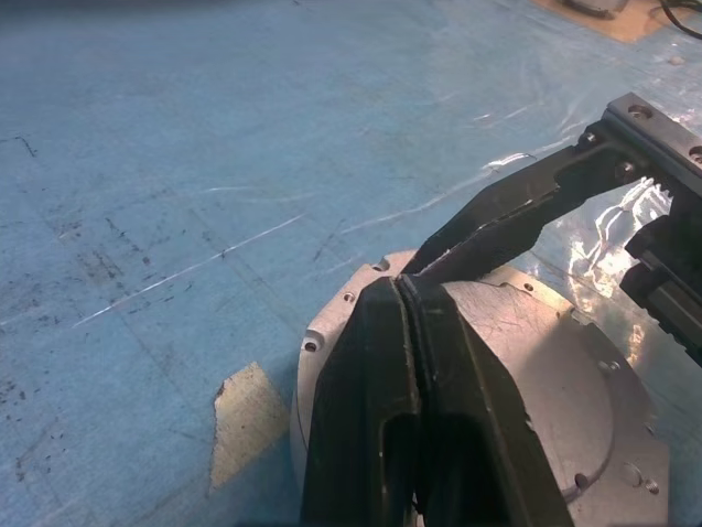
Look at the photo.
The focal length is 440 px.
How far away does point [399, 250] sit from the point where this was shot?
[A] 0.100 meters
[B] 0.182 meters

B

Distance from camera: which is greater, point [19, 365] or point [123, 240]?
[A] point [123, 240]
[B] point [19, 365]

A

Judging from the image, how far is point [496, 312] from point [19, 365]?
[A] 0.133 meters
[B] 0.736 meters
[C] 0.416 meters
[D] 0.235 meters

A

Estimate depth: point [209, 113].
[A] 0.222 meters
[B] 0.443 meters

A

Camera distance of point [255, 340]?
[A] 0.139 meters
[B] 0.090 meters

A

